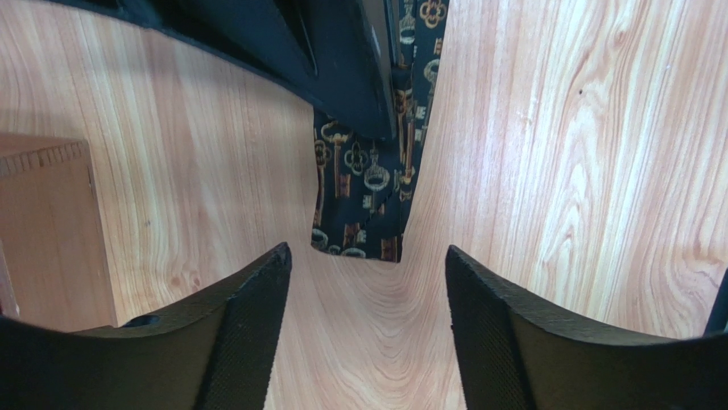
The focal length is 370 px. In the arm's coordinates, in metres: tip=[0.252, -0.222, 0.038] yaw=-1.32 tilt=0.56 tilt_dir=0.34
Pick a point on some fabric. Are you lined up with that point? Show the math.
Fabric: pixel (367, 168)
Where the gripper would land: (369, 240)
Gap right in the picture ≈ -0.001 m
Gap up in the picture ≈ 0.032 m
Picture right, in the arm's axes = (cos(yaw), sin(yaw)) = (cos(-1.32), sin(-1.32)) = (0.248, -0.969)
Picture up, in the arm's axes = (-sin(yaw), cos(yaw)) = (0.969, 0.248)
Move = gap right × picture right + gap up × picture up = -0.001 × (0.248, -0.969) + 0.032 × (0.969, 0.248) = (0.031, 0.009) m
Target = tip + move = (0.252, -0.222) + (0.031, 0.009) = (0.283, -0.213) m
Length of the move = √(0.031² + 0.009²) = 0.032 m
Lined up (within 0.02 m)? 0.032 ≥ 0.02, so no
